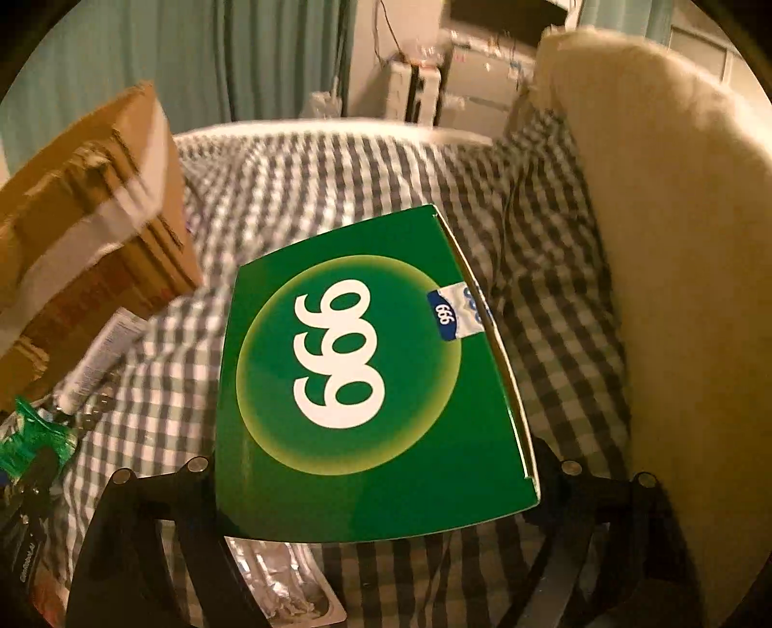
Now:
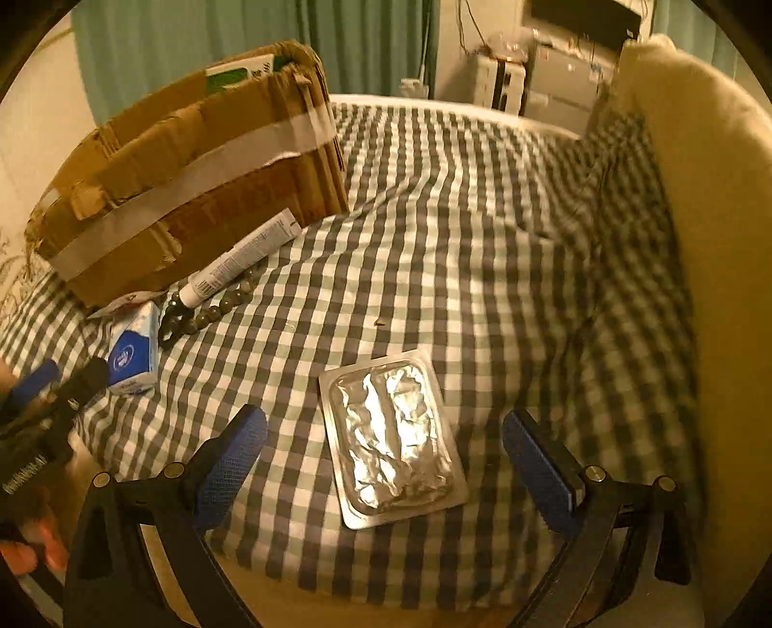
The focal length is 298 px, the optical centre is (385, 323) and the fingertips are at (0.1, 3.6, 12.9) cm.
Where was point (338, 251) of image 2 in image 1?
[186, 344]
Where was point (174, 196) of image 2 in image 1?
[24, 313]
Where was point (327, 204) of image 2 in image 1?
[172, 285]
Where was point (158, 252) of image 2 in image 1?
[30, 365]
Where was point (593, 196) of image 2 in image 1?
[498, 219]
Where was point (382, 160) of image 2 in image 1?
[244, 209]
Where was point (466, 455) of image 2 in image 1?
[339, 575]
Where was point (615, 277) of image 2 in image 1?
[524, 338]
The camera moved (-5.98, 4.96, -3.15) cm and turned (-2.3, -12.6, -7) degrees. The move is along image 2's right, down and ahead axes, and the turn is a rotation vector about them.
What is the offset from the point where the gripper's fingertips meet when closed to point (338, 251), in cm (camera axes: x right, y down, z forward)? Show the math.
In image 1: (186, 344)
Lens distortion: too large to triangulate
Depth by eye ≈ 23.2 cm
Right of the camera ≈ -3.8 cm
Down from the camera ≈ -5.7 cm
Offset = (right, down, depth) − fingertips = (-3.8, -5.7, 23.2) − (0.1, 3.6, 12.9) = (-3.9, -9.3, 10.3) cm
Would the fingertips close on that exact spot? no
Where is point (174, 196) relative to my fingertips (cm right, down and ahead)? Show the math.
In image 1: (24, 313)
Lens distortion: too large to triangulate
Depth by eye ≈ 15.2 cm
Right of the camera ≈ -14.4 cm
Down from the camera ≈ -8.7 cm
Offset = (right, down, depth) − fingertips = (-14.4, -8.7, 15.2) − (0.1, 3.6, 12.9) = (-14.5, -12.3, 2.3) cm
Would the fingertips close on that exact spot? no
